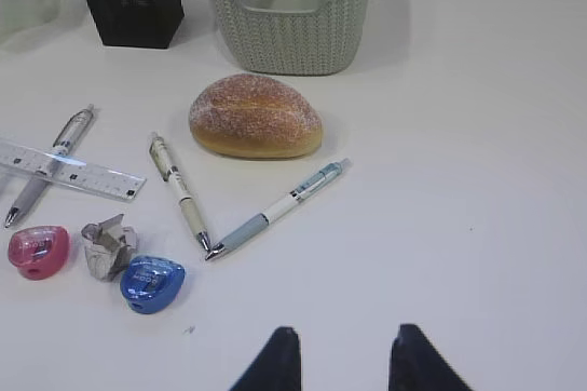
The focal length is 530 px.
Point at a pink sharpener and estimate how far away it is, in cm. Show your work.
Location: (39, 250)
Edge pixels: (38, 227), (38, 279)
Size in pixels = 279 - 227 = 52 px
Physical size ~ 4.0 cm
Distance = focal length * physical size / size in pixels = 530 * 4.0 / 52 = 40.8 cm
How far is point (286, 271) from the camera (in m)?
0.39
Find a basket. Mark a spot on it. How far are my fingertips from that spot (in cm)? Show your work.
Where the fingertips would meet: pixel (342, 341), depth ~ 12.1 cm
Basket: pixel (305, 34), depth ~ 49.6 cm
Ahead = object depth - fingertip depth = 49.6 - 12.1 = 37.5 cm
Right of the fingertips ~ -3.8 cm
Down from the fingertips ~ -20.8 cm
Total distance = sqrt(ahead**2 + right**2 + down**2) = sqrt(37.5**2 + (-3.8)**2 + (-20.8)**2) = 43.1 cm
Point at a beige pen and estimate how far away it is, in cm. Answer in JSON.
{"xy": [159, 152], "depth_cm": 46.1}
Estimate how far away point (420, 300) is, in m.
0.38
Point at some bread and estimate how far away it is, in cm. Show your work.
Location: (250, 116)
Edge pixels: (189, 116), (317, 116)
Size in pixels = 317 - 189 = 128 px
Physical size ~ 10.8 cm
Distance = focal length * physical size / size in pixels = 530 * 10.8 / 128 = 44.7 cm
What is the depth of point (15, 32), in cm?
59.4
